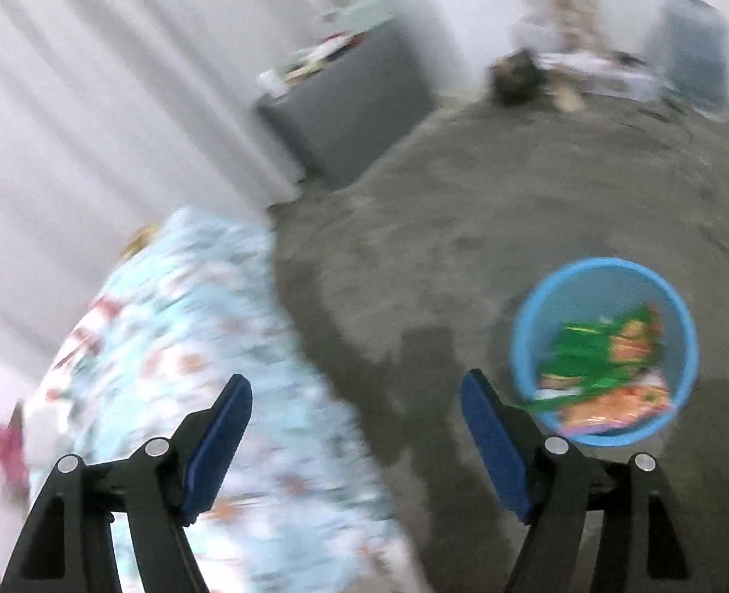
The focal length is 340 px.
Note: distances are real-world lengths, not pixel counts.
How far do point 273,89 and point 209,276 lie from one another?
855 mm

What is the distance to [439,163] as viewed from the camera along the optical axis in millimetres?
955

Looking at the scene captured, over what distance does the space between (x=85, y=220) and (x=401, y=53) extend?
1.263 metres

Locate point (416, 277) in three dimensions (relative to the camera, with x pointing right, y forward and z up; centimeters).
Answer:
(11.9, 78.3, 4.3)

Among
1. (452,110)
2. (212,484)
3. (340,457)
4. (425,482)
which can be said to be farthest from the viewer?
(452,110)

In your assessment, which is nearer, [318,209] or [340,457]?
[340,457]

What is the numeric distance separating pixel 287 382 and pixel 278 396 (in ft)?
0.083

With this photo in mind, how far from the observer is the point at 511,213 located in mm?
746

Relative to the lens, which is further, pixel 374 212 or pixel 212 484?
pixel 374 212

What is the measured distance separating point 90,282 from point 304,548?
4.317ft

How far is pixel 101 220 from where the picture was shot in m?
0.939

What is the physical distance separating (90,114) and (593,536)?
1.653 metres

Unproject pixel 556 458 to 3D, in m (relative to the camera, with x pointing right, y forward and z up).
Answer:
(0.046, 0.065, -0.038)

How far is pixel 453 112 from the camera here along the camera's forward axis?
3.505ft

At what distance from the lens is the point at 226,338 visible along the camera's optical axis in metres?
0.285

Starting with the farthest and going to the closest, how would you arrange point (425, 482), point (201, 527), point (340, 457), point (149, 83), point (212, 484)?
1. point (149, 83)
2. point (425, 482)
3. point (340, 457)
4. point (201, 527)
5. point (212, 484)

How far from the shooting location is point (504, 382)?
0.570 m

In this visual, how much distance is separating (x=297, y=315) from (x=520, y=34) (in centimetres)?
132.6

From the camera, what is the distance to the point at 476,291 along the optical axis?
69.4 centimetres

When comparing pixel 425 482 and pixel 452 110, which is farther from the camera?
pixel 452 110

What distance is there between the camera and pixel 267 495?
182mm

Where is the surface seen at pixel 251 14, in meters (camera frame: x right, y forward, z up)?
(-0.402, 0.874, 1.017)

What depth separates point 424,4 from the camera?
830 millimetres
